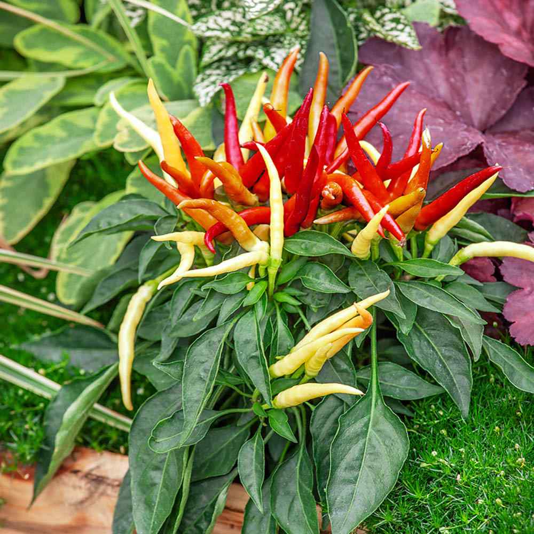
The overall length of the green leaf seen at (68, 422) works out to 3.0 in.
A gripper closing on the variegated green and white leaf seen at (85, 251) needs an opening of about 1.4 in.
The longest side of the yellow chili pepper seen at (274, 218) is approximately 2.3 in.
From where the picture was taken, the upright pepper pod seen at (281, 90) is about 16.7 in away.
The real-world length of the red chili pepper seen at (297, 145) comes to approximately 1.7 in.
